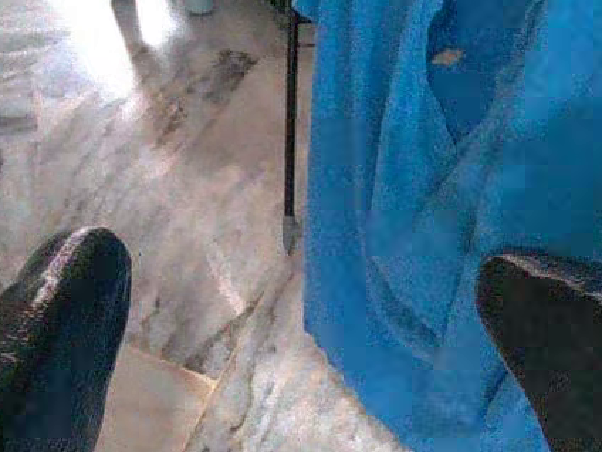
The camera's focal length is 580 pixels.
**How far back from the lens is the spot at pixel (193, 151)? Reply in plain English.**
Close to 116.5 cm.

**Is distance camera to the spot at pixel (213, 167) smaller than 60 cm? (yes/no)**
no

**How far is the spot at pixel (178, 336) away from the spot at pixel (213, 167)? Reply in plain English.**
approx 38.7 cm

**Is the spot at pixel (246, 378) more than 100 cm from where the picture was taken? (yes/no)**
no

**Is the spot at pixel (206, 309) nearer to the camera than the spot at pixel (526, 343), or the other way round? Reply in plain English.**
The spot at pixel (526, 343) is nearer.

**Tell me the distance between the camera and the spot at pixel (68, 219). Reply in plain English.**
I'd estimate 102.4 cm.

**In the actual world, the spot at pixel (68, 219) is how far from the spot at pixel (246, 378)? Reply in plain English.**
The distance is about 45.3 cm.

